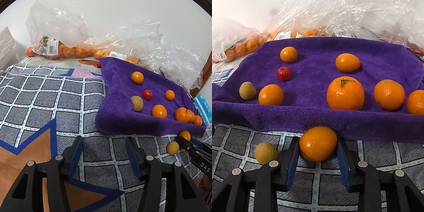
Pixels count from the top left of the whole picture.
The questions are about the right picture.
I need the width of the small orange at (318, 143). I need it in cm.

Around 3.5 cm

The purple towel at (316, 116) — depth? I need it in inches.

Around 4.4 in

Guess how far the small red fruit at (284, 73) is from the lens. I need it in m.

Around 0.187 m

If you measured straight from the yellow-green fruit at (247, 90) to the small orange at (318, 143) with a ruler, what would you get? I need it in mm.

Around 133 mm

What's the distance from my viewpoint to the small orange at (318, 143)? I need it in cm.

Around 10.0 cm

